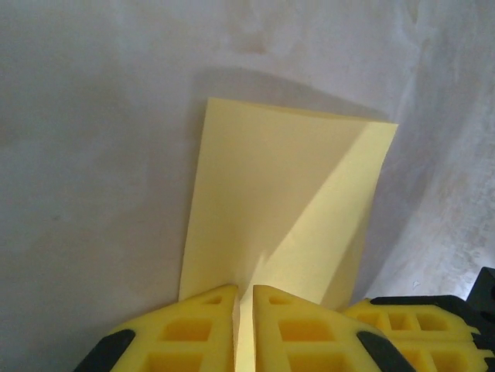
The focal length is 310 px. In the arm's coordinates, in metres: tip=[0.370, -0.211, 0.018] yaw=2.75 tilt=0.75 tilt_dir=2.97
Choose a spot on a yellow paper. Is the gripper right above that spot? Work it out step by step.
Yellow paper: pixel (288, 176)
Spot straight below the gripper: (241, 297)
Error right in the picture: about 0.017 m
Error up in the picture: about 0.036 m
Picture right, in the arm's axes = (cos(yaw), sin(yaw)) = (cos(2.75), sin(2.75)) = (-0.924, 0.382)
Picture up, in the arm's axes = (-sin(yaw), cos(yaw)) = (-0.382, -0.924)
Move = error right * picture right + error up * picture up = 0.017 * (-0.924, 0.382) + 0.036 * (-0.382, -0.924) = (-0.029, -0.027) m
New position = tip + move = (0.370, -0.211) + (-0.029, -0.027) = (0.341, -0.238) m
Distance to move = sqrt((-0.029)^2 + (-0.027)^2) = 0.040 m
Lined up (within 0.02 m)? 0.040 >= 0.02, so no
